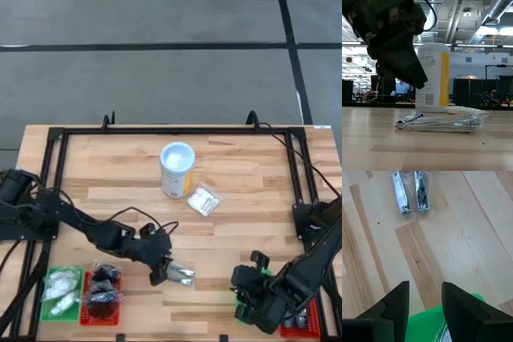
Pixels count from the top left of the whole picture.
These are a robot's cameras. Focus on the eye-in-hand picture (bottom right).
Prompt: Find the depth of the green tray at pixel column 422, row 327. A rough figure will do. Answer in a sentence.
Response: The green tray at pixel column 422, row 327 appears at a camera distance of 8 inches.

